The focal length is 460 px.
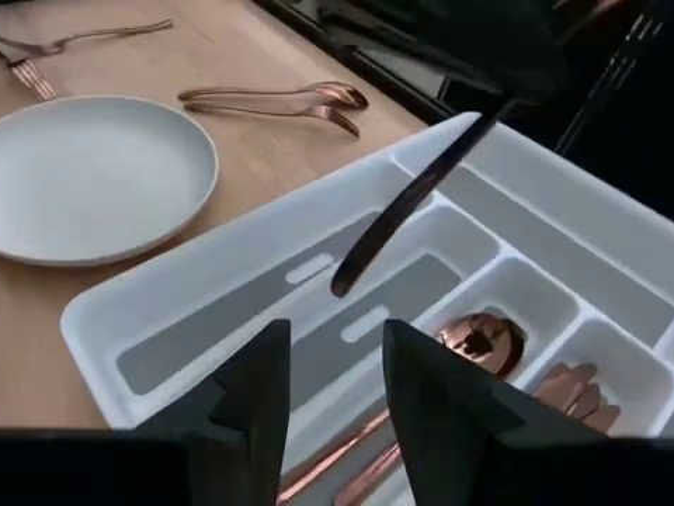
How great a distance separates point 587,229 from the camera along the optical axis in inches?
15.65

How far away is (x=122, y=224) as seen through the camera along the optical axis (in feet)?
1.07

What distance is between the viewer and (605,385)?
0.982 ft

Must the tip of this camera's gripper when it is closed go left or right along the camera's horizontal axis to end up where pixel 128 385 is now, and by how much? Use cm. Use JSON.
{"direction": "left", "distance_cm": 12.1}

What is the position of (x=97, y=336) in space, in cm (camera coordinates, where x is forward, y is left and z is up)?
(24.2, 13.5, -4.7)

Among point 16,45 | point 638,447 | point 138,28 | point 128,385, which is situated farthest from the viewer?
point 138,28

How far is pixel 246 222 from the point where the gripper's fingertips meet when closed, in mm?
192

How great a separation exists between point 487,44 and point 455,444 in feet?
0.37

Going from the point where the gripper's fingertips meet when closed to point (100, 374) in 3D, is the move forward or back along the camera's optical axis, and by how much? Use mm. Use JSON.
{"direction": "forward", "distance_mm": 104}

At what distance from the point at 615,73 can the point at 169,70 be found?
1.19m

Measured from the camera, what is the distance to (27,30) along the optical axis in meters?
0.50

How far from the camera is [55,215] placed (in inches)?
12.60

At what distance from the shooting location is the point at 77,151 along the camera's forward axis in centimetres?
36.7

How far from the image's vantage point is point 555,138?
4.608 feet

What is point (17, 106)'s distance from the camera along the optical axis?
404 millimetres

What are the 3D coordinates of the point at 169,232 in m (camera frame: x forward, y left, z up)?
(0.307, 0.118, 0.014)

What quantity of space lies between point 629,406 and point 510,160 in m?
0.22

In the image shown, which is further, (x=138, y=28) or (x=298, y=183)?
(x=138, y=28)

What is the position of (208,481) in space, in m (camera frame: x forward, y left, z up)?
(0.039, 0.011, -0.020)

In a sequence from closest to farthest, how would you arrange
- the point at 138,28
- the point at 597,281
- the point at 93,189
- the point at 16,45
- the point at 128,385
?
the point at 128,385, the point at 93,189, the point at 597,281, the point at 16,45, the point at 138,28

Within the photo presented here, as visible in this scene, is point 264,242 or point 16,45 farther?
point 16,45

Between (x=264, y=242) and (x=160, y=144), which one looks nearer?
(x=264, y=242)

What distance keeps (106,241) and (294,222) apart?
137 mm

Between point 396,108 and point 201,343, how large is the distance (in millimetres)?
349

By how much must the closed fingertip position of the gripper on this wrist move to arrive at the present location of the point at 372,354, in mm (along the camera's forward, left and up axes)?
(184, -22, -46)

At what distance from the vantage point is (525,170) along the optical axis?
0.42 m

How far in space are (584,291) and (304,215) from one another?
0.737 ft
